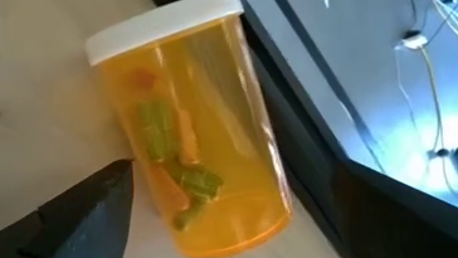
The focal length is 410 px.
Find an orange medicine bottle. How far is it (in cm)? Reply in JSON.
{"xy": [193, 132], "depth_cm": 11.2}
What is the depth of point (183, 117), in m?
0.11
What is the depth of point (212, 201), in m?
0.11
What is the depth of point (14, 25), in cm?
11.4
